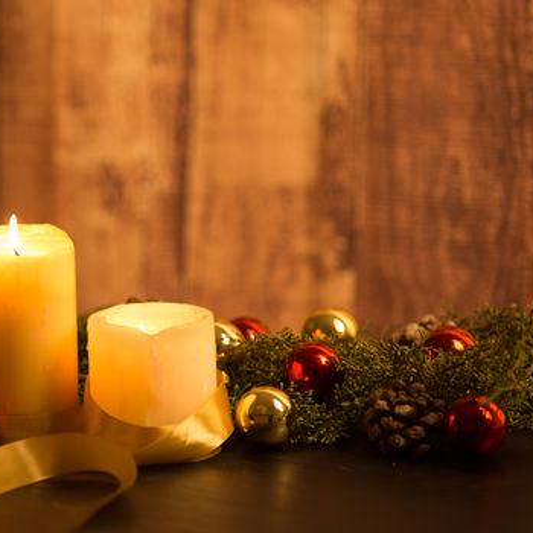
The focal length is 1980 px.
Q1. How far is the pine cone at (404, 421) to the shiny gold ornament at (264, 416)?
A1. The segment joining the pine cone at (404, 421) and the shiny gold ornament at (264, 416) has a length of 0.3 feet.

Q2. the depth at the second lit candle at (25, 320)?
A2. The image puts the second lit candle at (25, 320) at a depth of 4.1 feet.

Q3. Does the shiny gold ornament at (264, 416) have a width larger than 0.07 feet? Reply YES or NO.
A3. YES

